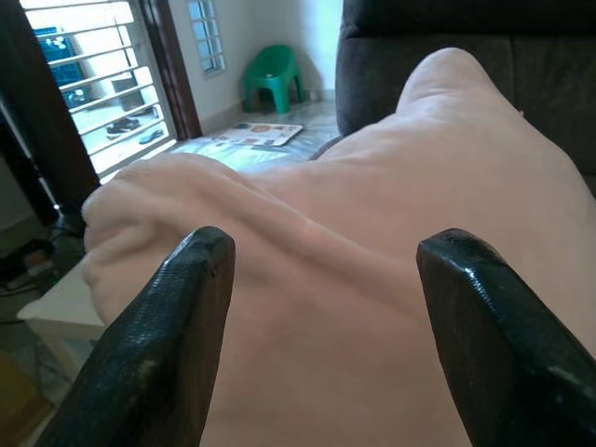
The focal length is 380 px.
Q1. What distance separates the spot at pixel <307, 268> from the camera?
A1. 14.5 cm

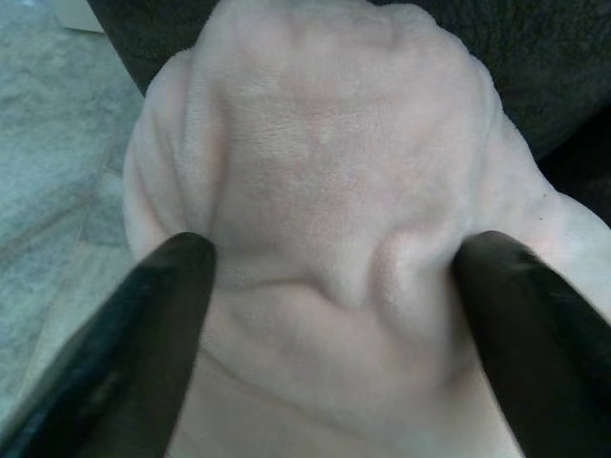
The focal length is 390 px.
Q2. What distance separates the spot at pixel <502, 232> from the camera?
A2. 10.2 cm

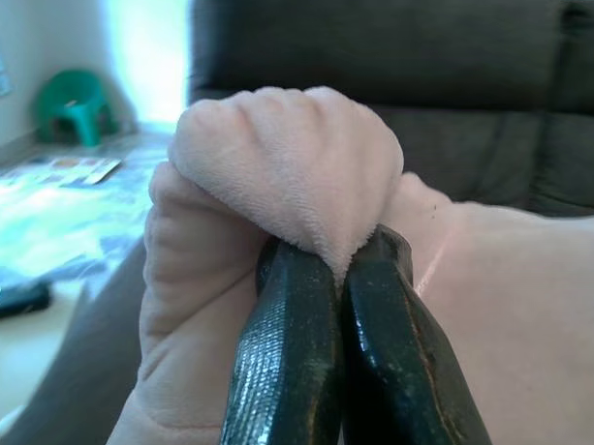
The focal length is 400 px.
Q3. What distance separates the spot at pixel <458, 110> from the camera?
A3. 76.1 cm

